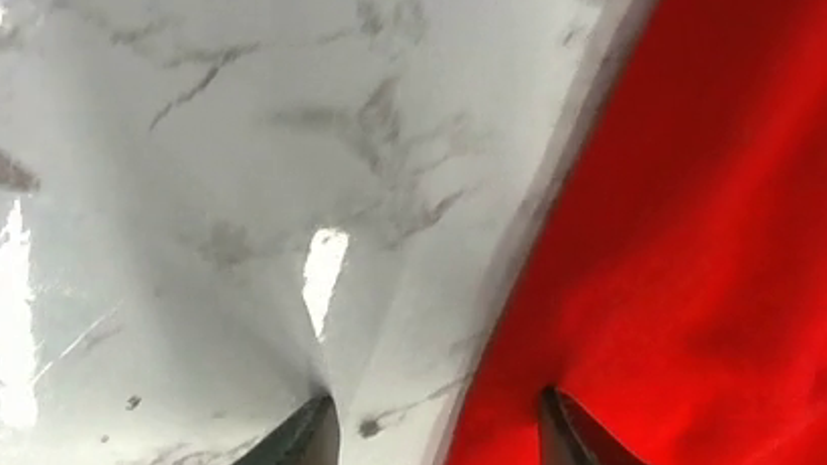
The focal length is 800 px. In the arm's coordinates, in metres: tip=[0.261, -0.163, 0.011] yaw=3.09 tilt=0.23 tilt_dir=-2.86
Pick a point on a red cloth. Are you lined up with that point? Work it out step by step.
Red cloth: at (799, 280)
Where the gripper would land: (430, 390)
Gap right in the image ≈ 0.065 m
Gap up in the image ≈ 0.024 m
Image right, in the arm's axes = (cos(yaw), sin(yaw)) = (cos(3.09), sin(3.09)) = (-0.999, 0.052)
Image up, in the arm's axes = (-sin(yaw), cos(yaw)) = (-0.052, -0.999)
Move = gap right · image right + gap up · image up = 0.065 · (-0.999, 0.052) + 0.024 · (-0.052, -0.999) = (-0.066, -0.021) m
New position = tip + move = (0.261, -0.163) + (-0.066, -0.021) = (0.195, -0.184) m
Distance to move = √((-0.066)² + (-0.021)²) = 0.069 m
Lined up (within 0.02 m)? 0.069 ≥ 0.02, so no
